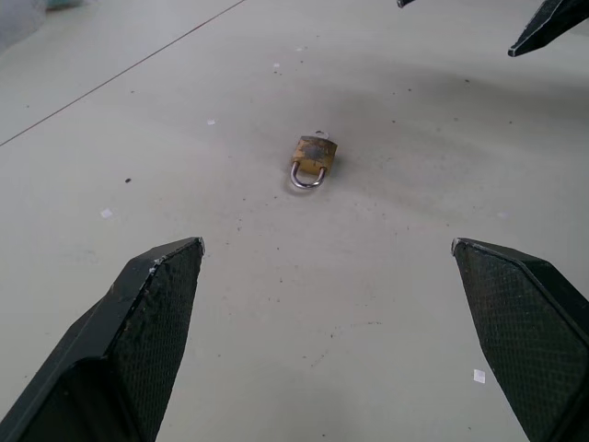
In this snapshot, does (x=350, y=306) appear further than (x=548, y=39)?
No

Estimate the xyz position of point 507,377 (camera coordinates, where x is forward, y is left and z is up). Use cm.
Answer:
(7.7, -4.6, -3.3)

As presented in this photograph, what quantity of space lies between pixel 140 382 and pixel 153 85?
0.805 feet

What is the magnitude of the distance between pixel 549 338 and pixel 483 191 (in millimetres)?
154

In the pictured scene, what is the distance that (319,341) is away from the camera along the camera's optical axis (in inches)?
5.67

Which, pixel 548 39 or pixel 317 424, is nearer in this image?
pixel 317 424

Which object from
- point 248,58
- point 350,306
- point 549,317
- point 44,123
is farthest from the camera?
point 248,58

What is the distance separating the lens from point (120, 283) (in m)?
0.069

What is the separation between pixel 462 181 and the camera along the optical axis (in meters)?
0.208

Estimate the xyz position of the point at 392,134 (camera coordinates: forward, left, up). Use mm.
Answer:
(233, -63, 56)

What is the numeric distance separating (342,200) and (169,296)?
0.133 m

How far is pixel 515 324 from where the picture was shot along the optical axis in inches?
2.93

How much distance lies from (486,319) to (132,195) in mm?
172

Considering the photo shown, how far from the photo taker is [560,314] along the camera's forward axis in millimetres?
63

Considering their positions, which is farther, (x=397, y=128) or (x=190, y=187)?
(x=397, y=128)

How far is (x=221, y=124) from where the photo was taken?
0.761 feet

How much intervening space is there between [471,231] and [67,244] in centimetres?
19.7

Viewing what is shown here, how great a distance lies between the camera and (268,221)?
0.185 meters

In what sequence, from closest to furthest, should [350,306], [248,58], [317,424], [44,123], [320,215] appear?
[317,424] → [350,306] → [320,215] → [44,123] → [248,58]

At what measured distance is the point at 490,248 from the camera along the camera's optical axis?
8.6 centimetres

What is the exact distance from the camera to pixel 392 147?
0.224m

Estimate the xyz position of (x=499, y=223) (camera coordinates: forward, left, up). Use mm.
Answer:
(187, -106, -1)

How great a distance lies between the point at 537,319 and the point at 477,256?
2.3 centimetres
